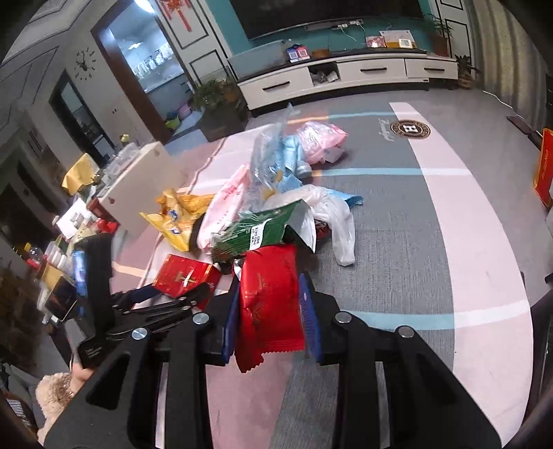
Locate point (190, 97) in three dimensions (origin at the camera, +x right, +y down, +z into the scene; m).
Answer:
(-1.559, -2.364, 3.226)

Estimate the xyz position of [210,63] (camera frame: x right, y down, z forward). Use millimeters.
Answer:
(-642, -1607, 1610)

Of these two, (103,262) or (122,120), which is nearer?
(103,262)

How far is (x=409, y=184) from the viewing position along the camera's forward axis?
246 mm

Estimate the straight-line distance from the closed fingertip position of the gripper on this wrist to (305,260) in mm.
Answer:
110

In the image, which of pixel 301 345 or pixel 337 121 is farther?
pixel 337 121

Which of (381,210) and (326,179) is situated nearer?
(381,210)

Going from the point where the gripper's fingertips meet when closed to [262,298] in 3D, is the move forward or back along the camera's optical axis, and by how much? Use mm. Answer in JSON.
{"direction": "back", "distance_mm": 27}

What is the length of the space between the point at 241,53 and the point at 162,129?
67.26 inches

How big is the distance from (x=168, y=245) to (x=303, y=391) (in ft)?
0.999

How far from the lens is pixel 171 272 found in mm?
257

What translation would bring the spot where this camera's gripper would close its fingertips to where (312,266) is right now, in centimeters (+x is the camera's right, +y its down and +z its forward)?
(4.1, 1.0, 9.8)

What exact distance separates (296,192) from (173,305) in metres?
0.170

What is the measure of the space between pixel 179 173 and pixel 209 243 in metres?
0.267

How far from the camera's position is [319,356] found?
6.4 cm

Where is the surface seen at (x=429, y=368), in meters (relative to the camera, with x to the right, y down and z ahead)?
(0.053, 0.049, 0.045)

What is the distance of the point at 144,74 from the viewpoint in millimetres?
2769

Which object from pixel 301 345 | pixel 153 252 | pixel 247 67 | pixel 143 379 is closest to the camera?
pixel 143 379

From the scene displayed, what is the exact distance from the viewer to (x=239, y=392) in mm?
159

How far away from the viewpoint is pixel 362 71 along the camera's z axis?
1.301 metres

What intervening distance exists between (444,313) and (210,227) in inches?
11.49

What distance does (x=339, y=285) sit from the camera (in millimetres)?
203

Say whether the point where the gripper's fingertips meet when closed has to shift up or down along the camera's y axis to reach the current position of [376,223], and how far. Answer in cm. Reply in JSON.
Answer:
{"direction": "up", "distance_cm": 3.8}

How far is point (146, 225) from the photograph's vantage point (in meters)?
0.409

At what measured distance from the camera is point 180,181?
1.491ft

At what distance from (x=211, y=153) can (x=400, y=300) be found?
514mm

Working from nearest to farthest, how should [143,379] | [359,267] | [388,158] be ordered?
[143,379] < [359,267] < [388,158]
